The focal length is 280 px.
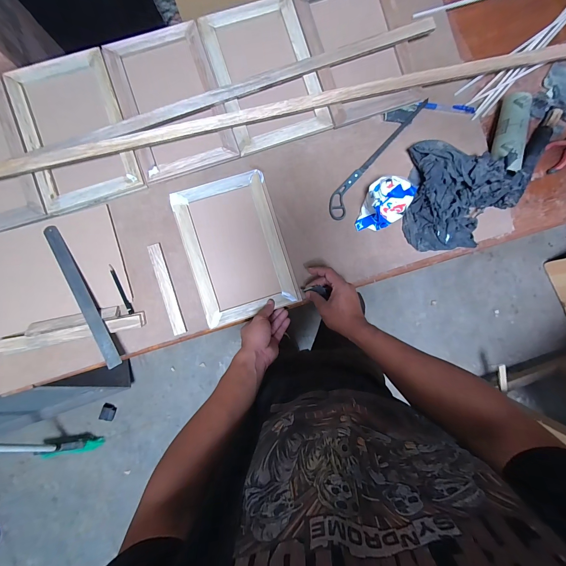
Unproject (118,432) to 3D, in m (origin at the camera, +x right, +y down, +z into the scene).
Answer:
(-0.800, 0.727, 1.349)

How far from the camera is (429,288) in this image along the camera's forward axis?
1.375 m

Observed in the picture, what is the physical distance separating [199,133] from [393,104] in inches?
16.76

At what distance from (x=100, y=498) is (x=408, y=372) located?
5.869ft

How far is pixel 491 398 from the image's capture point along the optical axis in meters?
0.328

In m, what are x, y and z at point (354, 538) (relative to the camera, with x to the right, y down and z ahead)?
(0.051, 0.183, 0.198)

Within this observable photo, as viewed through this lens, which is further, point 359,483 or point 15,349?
point 15,349

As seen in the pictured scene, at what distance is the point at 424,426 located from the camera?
1.114 ft

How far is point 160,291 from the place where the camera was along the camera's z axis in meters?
0.592

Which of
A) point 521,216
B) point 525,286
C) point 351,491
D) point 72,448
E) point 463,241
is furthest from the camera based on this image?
point 525,286

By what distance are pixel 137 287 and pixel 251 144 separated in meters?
0.392

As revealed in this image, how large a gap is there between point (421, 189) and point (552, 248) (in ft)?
4.304

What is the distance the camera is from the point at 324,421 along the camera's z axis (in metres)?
0.327

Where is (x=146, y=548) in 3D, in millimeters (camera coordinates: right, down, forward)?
(-123, 239, 249)

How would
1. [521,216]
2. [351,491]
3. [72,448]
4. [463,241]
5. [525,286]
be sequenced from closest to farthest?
1. [351,491]
2. [463,241]
3. [521,216]
4. [72,448]
5. [525,286]

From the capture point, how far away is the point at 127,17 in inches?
28.60

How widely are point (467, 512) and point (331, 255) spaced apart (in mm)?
474

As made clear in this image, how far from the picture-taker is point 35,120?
0.589 meters

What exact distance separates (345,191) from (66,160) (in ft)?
1.892

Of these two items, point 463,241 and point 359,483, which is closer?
point 359,483

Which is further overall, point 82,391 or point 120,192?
point 82,391

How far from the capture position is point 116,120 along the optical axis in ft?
1.912

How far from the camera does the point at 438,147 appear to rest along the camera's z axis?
579 millimetres
